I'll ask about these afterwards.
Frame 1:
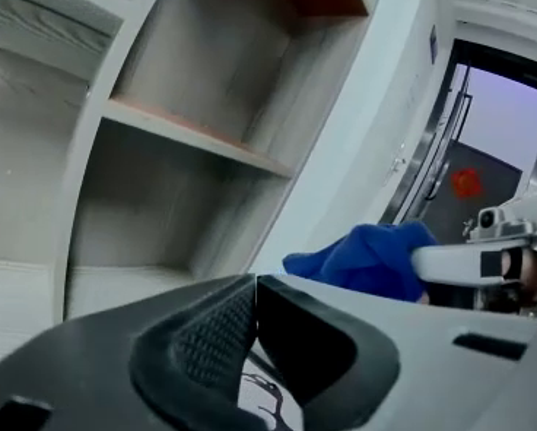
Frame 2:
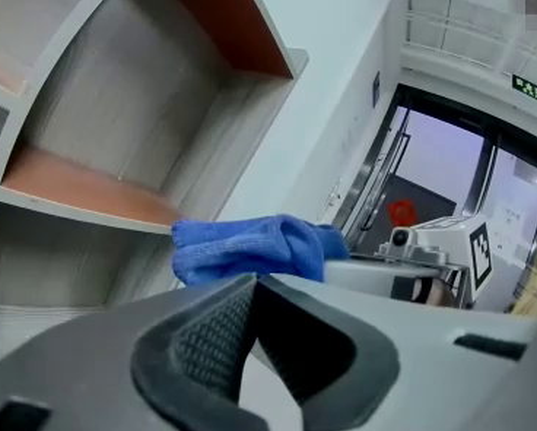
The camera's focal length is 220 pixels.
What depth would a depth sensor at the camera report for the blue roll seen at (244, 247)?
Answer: 12.4 centimeters
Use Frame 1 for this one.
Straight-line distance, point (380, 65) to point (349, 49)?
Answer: 46.5 centimeters
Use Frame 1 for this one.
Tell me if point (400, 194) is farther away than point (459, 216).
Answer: no
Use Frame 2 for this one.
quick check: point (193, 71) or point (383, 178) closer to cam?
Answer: point (193, 71)
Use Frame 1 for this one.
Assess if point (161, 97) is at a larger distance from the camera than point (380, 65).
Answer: no
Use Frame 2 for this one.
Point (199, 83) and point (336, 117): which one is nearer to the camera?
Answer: point (199, 83)
